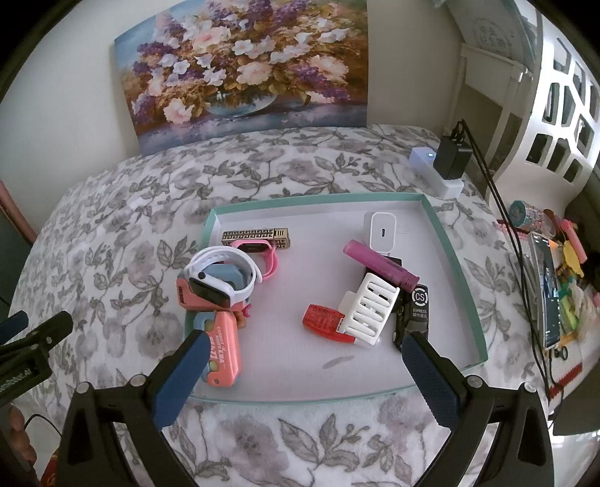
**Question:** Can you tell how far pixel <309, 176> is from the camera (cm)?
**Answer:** 34.8 centimeters

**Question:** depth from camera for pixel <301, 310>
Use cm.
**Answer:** 23.1 centimeters

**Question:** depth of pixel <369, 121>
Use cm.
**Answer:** 48.6 centimeters

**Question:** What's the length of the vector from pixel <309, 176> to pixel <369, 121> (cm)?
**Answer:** 30.5 centimeters

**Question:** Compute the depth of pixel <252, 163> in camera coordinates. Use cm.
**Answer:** 38.0 centimeters

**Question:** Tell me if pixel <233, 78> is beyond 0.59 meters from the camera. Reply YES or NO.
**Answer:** NO

